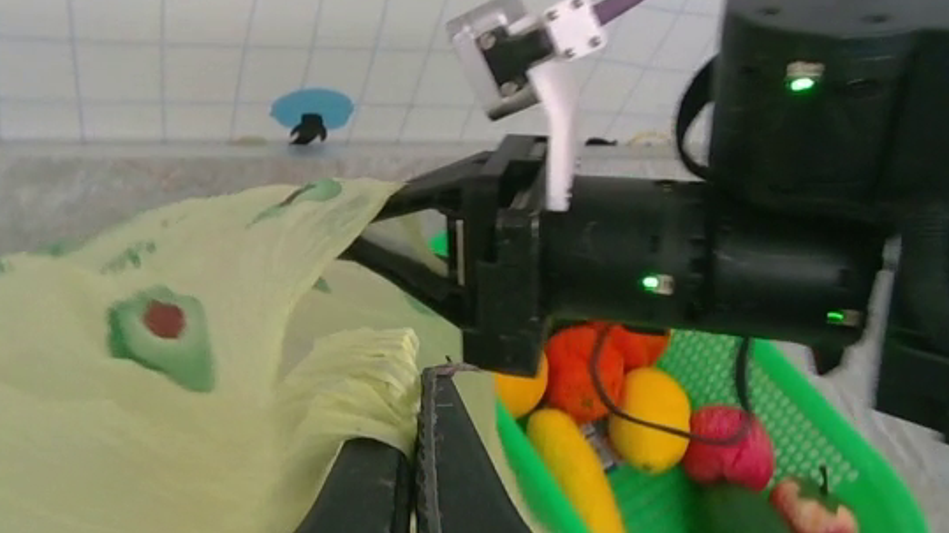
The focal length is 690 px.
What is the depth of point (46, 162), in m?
0.651
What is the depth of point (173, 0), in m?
0.620
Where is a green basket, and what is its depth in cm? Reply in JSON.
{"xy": [812, 438], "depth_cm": 53.7}
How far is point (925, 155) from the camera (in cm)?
19.4
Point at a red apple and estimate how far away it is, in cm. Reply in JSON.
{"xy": [823, 526], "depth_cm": 48.8}
